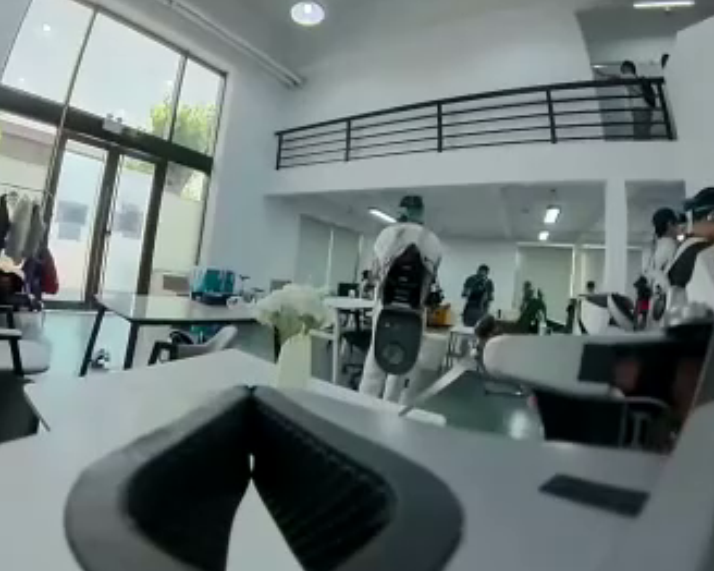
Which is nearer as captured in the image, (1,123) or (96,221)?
(1,123)

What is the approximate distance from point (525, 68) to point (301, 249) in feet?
16.676

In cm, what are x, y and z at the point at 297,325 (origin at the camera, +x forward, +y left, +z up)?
(60.1, 10.6, -7.5)

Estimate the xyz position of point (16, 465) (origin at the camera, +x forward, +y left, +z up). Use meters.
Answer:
(0.268, 0.418, -0.275)

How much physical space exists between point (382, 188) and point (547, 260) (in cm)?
498.4

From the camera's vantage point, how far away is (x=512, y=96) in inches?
158.08

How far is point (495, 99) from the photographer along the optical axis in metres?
4.110

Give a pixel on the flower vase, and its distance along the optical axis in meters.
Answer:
(294, 327), 0.602 meters

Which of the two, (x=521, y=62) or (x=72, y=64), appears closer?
(x=72, y=64)

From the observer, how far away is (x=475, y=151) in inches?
163.95

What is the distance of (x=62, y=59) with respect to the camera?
7.688ft

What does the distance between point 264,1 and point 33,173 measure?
475.2cm

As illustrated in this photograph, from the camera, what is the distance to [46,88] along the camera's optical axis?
7.475ft

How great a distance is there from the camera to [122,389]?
606mm

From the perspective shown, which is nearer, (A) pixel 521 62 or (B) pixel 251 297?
(A) pixel 521 62

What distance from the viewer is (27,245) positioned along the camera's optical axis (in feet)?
7.366

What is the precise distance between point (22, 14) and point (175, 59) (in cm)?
246.0

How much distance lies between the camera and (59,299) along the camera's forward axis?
2.993 m
